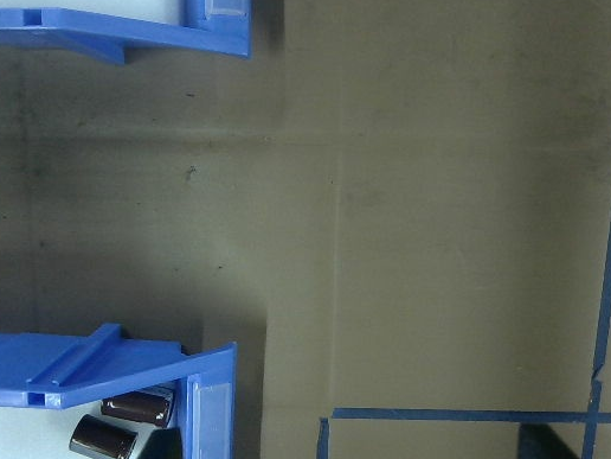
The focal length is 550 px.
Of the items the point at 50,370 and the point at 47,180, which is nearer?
the point at 50,370

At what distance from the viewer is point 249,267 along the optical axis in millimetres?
464

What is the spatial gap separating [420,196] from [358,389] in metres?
0.18

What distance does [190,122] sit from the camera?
44.6 cm

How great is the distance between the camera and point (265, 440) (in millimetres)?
487

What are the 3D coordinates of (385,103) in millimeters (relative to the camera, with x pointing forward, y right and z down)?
(443, 64, -101)

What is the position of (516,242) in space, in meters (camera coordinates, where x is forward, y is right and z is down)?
(0.459, 0.178, 0.011)

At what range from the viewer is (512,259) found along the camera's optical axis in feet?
1.51

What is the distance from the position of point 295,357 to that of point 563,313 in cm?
23.4

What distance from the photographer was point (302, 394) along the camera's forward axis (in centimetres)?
48.0

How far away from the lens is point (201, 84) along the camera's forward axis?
0.44 metres

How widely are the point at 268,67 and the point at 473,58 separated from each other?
0.16m

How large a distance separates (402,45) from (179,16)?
6.86 inches

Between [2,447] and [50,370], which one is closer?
[50,370]

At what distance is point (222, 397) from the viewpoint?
42.7 cm

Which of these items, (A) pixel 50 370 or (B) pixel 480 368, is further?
(B) pixel 480 368

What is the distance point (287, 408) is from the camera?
0.48m

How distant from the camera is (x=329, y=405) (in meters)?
0.48

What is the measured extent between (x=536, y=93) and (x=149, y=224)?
334 mm

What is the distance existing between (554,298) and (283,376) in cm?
24.3

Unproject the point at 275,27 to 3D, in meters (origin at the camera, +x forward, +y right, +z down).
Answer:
(0.434, -0.024, -0.158)
